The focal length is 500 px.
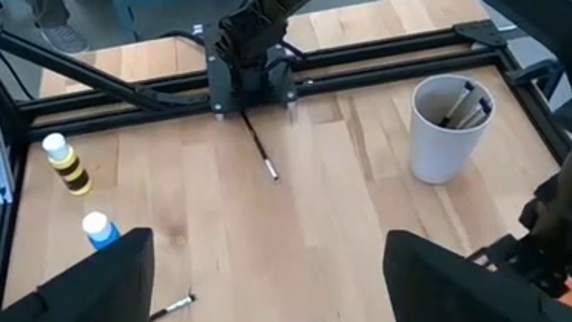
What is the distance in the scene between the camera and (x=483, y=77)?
0.767 meters

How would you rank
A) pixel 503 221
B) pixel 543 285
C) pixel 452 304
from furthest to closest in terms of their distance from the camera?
1. pixel 503 221
2. pixel 543 285
3. pixel 452 304

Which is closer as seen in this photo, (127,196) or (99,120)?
(127,196)

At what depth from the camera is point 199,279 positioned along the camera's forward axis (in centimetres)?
58.9

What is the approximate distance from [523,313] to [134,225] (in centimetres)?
61.2

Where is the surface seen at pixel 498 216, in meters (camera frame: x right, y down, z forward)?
(0.251, 0.066, 0.630)

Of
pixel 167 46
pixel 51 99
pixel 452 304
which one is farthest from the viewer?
pixel 167 46

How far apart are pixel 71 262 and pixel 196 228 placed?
0.164 metres

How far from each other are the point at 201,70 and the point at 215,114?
0.100m

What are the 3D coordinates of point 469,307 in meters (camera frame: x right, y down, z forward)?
(0.027, 0.022, 0.079)

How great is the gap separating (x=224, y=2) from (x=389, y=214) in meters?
1.741

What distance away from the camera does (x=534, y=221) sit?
0.400 m

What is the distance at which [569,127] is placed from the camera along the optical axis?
12.85 inches

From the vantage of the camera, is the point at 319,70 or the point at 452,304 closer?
the point at 452,304

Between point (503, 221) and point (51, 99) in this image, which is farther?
point (51, 99)

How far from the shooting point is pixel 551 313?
2.87 inches

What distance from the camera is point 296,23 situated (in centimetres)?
86.3

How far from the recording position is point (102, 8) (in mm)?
2280

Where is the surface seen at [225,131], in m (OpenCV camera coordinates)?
(-0.090, -0.043, 0.725)

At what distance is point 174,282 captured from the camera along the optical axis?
23.10 inches

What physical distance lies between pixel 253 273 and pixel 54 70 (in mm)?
373

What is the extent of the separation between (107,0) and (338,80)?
1910 millimetres

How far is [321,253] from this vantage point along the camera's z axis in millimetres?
606
